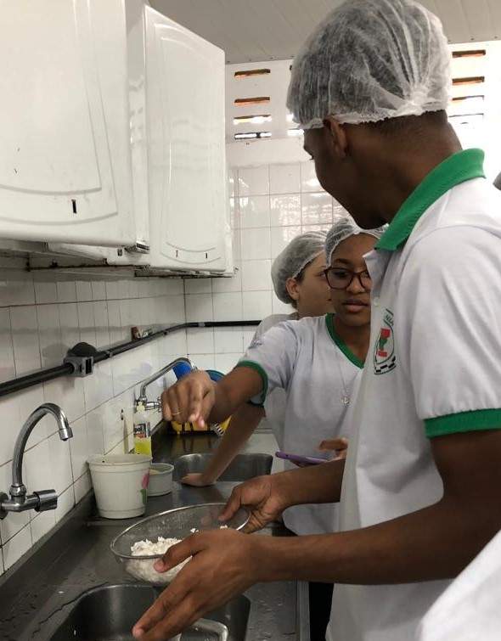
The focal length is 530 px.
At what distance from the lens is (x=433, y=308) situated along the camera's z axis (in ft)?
1.91

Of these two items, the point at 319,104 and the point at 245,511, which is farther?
the point at 245,511

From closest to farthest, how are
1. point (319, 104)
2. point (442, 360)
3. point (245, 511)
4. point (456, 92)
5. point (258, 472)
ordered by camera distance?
point (442, 360), point (319, 104), point (245, 511), point (258, 472), point (456, 92)

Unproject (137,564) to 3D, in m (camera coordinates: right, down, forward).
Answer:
(-0.21, 0.46, 1.01)

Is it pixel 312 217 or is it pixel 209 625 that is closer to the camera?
pixel 209 625

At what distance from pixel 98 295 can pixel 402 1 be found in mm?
1383

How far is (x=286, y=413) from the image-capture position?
5.00ft

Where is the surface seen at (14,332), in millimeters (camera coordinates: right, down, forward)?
(-577, 29, 1301)

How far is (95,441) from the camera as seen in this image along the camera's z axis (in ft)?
5.69

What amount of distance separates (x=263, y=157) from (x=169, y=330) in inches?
47.3

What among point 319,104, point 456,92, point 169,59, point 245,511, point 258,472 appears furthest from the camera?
point 456,92

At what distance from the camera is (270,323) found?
258 centimetres

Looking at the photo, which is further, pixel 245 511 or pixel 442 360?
pixel 245 511

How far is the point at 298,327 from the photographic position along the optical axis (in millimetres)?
1567

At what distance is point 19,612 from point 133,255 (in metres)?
0.83

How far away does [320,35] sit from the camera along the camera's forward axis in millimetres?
850

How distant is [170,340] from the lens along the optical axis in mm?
2969

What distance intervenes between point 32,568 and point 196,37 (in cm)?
154

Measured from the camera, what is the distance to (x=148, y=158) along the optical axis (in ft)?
4.40

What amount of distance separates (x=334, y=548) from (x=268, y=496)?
1.51 ft

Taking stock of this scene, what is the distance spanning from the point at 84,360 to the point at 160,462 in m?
0.83

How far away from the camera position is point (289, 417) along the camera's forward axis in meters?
1.51

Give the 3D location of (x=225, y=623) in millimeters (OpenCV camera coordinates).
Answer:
(-60, 721, 1268)
